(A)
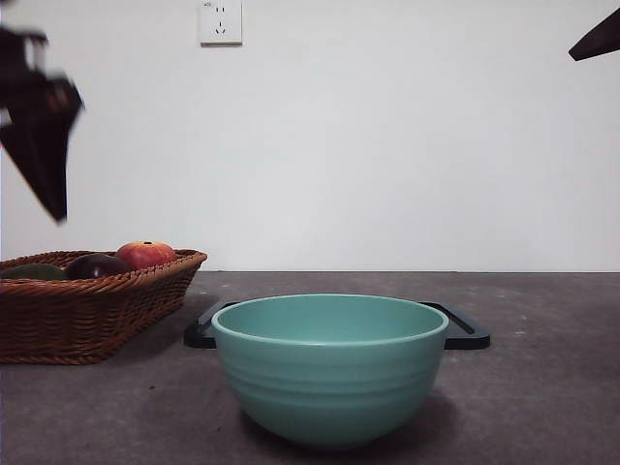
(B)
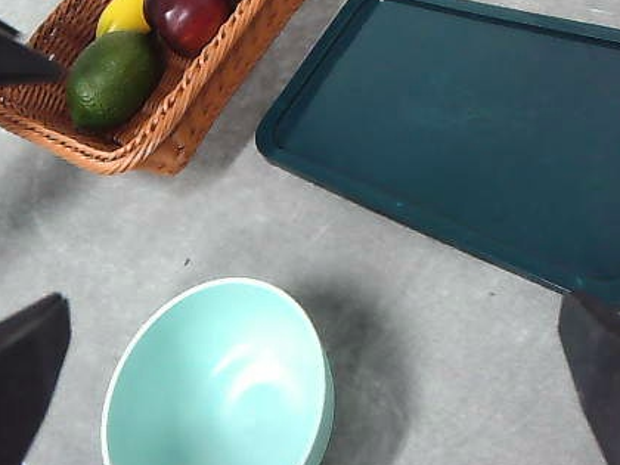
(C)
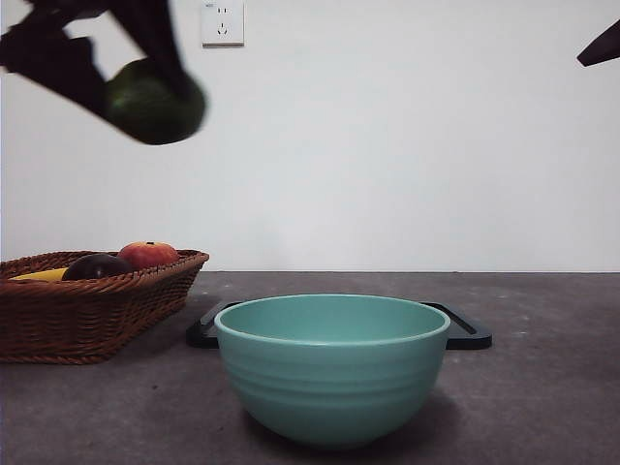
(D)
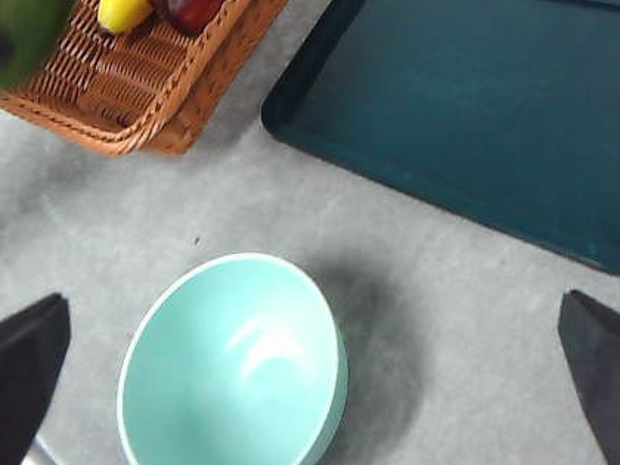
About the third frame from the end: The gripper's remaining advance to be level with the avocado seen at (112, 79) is 378 mm.
